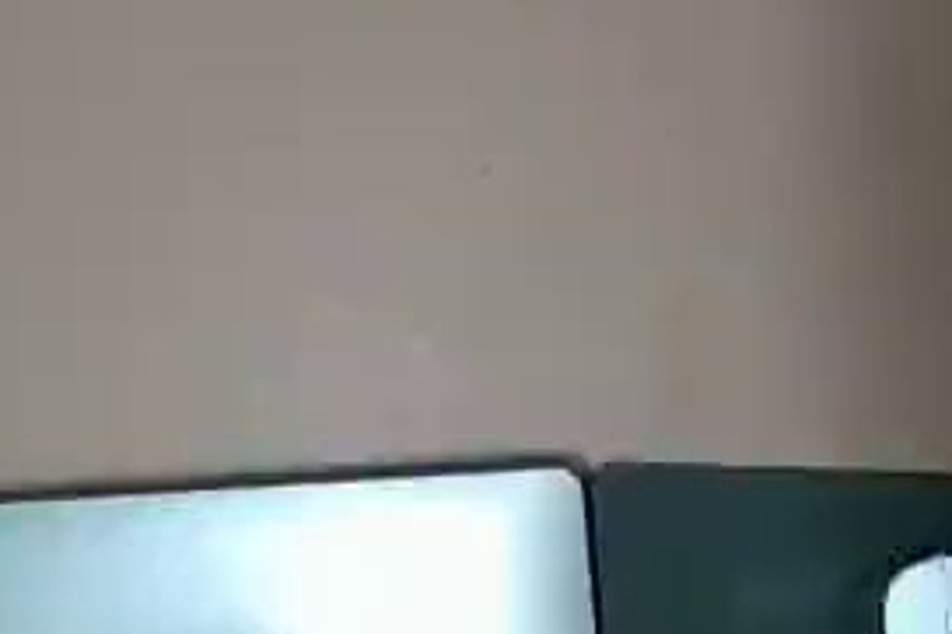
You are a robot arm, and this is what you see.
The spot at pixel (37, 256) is 0 centimeters above the tabletop.
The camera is 55 centimeters above the tabletop.
